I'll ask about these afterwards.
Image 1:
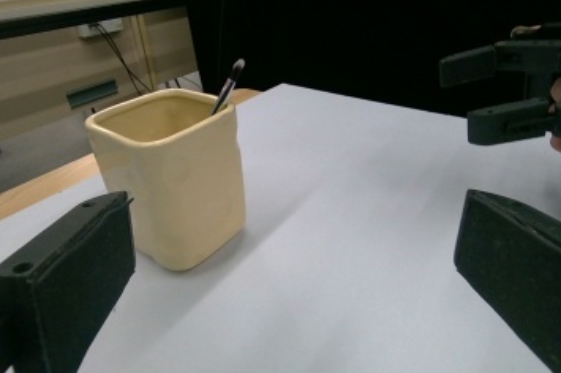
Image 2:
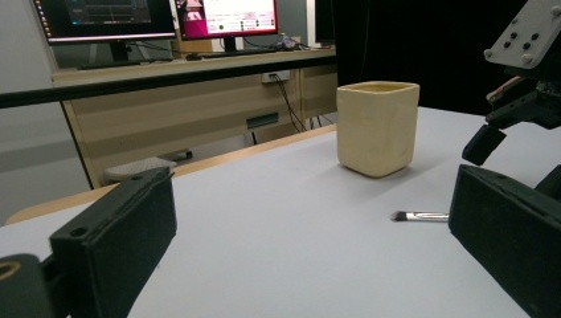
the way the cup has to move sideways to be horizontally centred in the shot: left.
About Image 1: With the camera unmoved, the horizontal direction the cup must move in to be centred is right.
